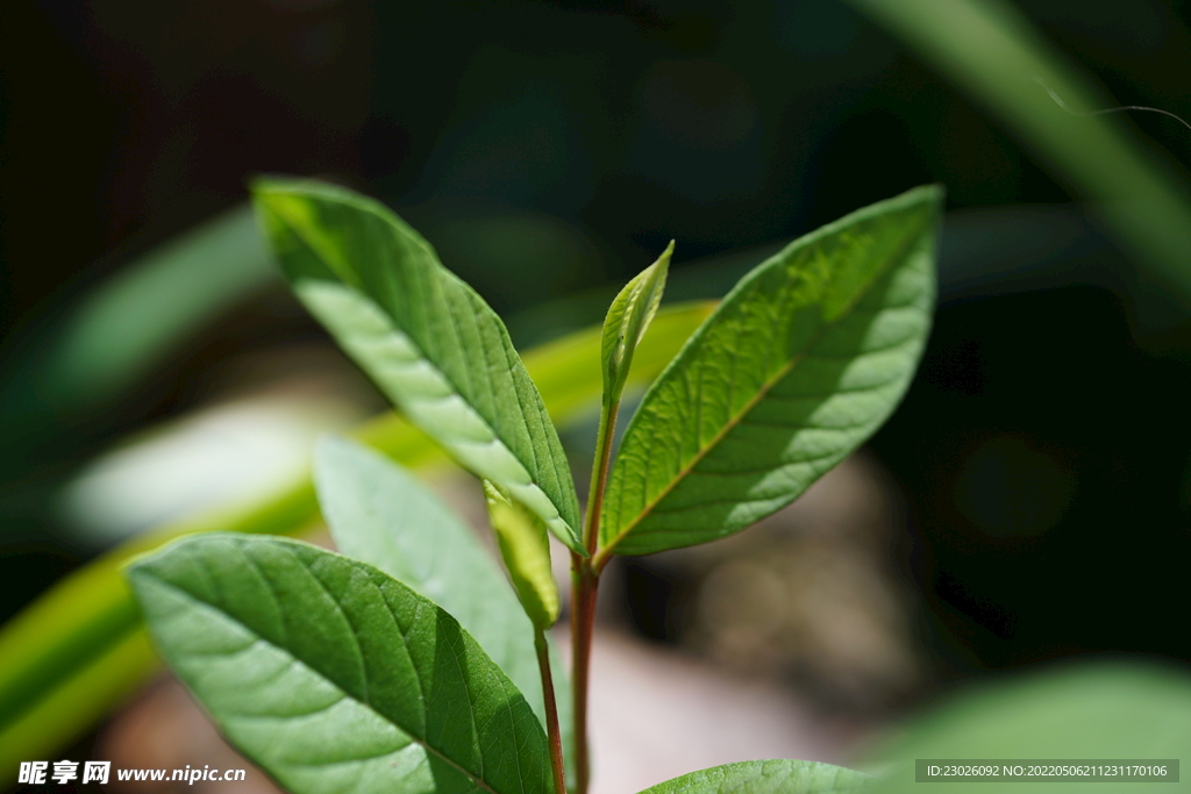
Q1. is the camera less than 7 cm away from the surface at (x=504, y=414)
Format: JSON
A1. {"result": false}

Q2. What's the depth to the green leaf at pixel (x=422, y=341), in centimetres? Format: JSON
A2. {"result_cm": 10.5}

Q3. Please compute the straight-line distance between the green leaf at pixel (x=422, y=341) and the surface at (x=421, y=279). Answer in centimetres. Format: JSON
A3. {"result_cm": 0.6}

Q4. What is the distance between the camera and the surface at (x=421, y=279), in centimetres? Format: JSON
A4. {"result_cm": 10.5}

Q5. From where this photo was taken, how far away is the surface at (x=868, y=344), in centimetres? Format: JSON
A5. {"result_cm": 12.1}

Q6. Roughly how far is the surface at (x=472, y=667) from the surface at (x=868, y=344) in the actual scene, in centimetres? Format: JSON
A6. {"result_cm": 5.9}

